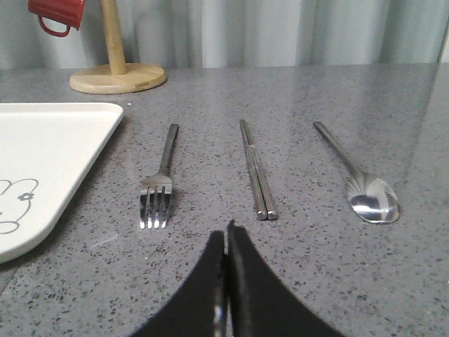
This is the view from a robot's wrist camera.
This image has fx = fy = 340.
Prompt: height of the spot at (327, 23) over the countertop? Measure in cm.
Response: 7.2

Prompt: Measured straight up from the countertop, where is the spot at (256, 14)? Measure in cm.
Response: 8.8

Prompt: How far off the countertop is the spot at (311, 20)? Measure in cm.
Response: 7.8

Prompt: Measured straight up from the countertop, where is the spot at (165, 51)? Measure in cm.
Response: 2.8

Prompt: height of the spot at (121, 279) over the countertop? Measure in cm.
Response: 0.0

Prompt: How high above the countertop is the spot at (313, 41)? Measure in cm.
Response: 4.3

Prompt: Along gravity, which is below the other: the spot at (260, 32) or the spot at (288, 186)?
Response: spot at (288, 186)

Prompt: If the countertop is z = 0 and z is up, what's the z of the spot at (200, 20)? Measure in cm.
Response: 8.1

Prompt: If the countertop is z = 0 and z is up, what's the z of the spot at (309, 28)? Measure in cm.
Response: 6.4

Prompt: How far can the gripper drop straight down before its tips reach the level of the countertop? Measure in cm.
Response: 7.2

